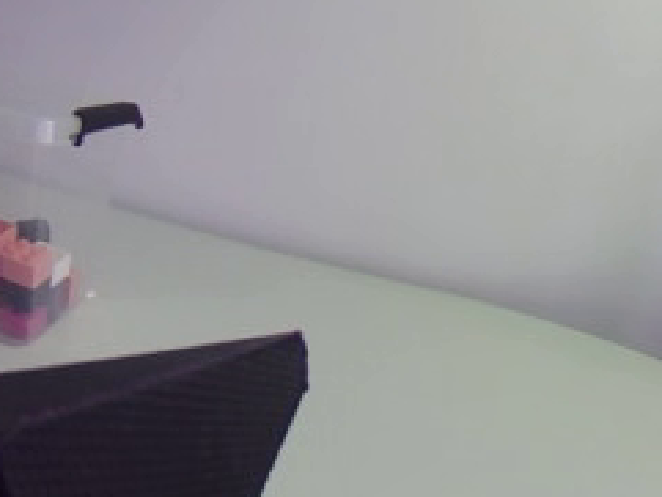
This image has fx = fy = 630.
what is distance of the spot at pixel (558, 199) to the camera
788 mm.
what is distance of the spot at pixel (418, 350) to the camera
624 mm.
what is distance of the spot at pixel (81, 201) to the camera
483 mm.
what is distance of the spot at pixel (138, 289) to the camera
610 mm.
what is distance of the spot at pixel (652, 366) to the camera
678 mm.
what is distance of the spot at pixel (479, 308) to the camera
779 mm.
